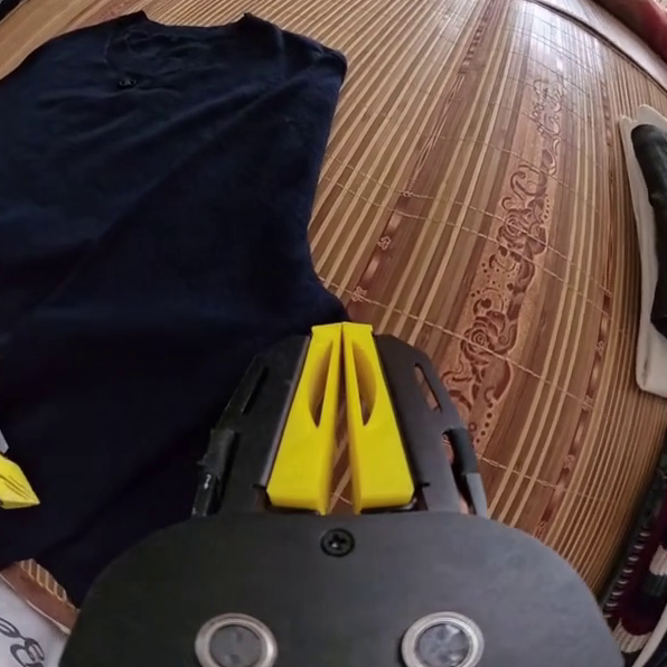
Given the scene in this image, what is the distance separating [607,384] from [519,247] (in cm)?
17.9

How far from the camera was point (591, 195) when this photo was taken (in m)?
0.295

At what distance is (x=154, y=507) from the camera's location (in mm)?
256

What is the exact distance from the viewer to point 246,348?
0.902 ft

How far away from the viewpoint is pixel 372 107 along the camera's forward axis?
1.063 ft

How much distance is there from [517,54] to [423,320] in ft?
1.705

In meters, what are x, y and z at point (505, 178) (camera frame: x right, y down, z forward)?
(0.195, -0.170, 0.294)

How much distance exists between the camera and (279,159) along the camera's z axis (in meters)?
0.302

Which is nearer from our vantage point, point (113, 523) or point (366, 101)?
point (113, 523)

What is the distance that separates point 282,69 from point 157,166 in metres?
0.213

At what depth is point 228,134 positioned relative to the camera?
304 mm

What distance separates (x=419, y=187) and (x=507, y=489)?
1.021ft

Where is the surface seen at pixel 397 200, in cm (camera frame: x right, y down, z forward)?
(6.7, -13.6, 30.2)

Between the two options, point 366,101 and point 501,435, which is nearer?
point 501,435

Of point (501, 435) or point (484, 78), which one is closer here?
point (501, 435)

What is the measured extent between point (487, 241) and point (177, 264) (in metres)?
0.311

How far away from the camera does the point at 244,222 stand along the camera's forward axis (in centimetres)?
29.3

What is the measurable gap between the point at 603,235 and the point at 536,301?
157mm

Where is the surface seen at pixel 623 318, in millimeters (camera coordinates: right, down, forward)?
(336, -5, 270)

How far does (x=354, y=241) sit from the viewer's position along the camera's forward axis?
297 mm

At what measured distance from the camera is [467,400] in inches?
10.13
